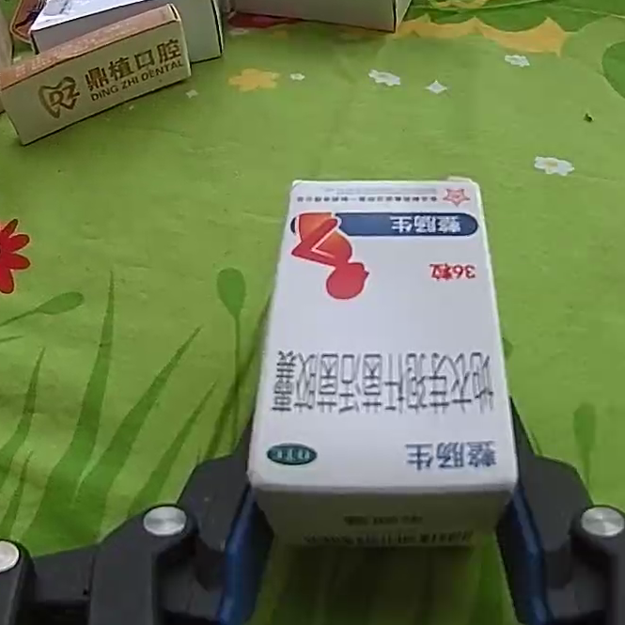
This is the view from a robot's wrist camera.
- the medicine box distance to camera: 3.8 inches.
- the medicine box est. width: 1.6 inches.
